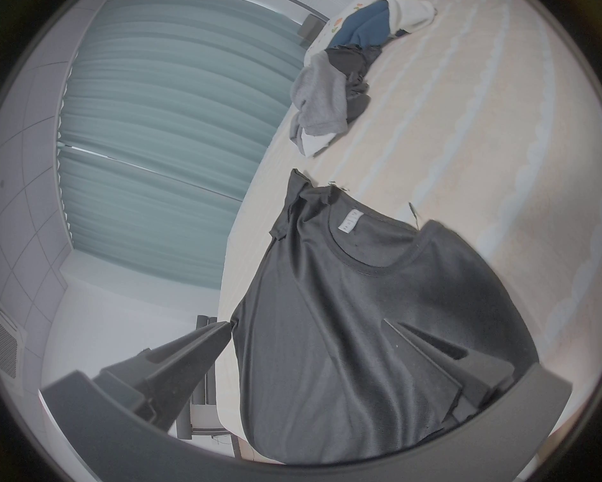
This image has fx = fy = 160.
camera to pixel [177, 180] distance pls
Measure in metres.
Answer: It's roughly 1.294 m from the lens.
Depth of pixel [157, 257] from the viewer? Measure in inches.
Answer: That's 69.5 in.
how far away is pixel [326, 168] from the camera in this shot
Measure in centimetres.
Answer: Maybe 28.6 cm.
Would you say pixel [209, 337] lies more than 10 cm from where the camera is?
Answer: nope
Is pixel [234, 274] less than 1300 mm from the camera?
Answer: yep
